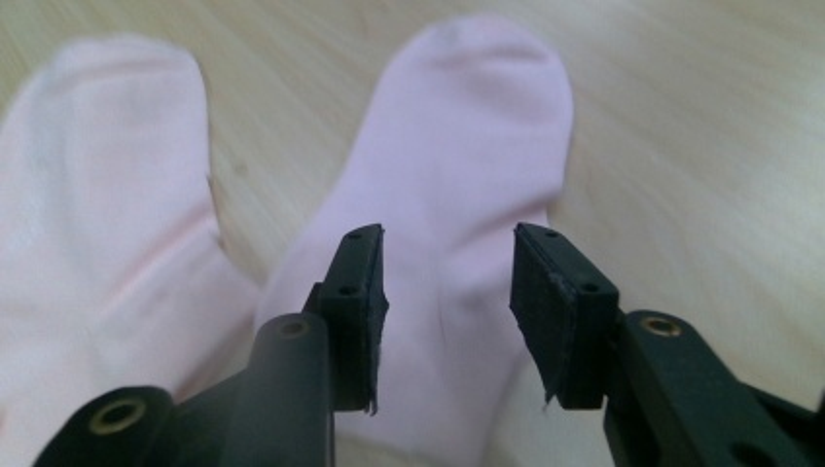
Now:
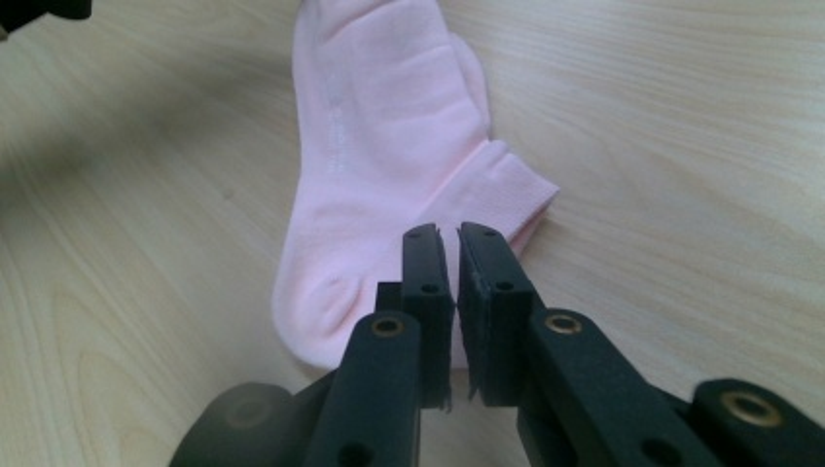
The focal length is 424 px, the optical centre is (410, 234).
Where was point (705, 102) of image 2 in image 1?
[780, 211]
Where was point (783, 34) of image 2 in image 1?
out of view
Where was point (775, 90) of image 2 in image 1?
out of view
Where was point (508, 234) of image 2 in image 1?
hidden
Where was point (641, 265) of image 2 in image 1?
hidden
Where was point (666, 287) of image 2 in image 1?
hidden
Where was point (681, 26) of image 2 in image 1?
[764, 114]
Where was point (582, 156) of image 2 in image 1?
[652, 238]
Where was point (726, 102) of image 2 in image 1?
[800, 217]
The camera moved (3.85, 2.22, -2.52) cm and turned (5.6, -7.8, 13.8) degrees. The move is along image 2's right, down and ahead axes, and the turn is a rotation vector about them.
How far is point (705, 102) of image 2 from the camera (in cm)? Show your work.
In image 1: (780, 211)
Lens distortion: small
Corrected for the turn = (780, 211) rotated by (-5.6, 7.8, -13.8) degrees = (876, 145)
Shift in x = 876 - 705 = 171 px
Pixels from centre = 876 - 410 = 466 px
Depth = (focal length * move right - pixels from centre * move ahead) / shift = (424 * 3.85 - 466 * (-2.52)) / 171 = (1632.4 - (-1174.32)) / 171 = 2806.72 / 171 = 16.4 cm
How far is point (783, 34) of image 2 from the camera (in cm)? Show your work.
In image 1: out of view, so can't triangulate
Depth: about 17.5 cm
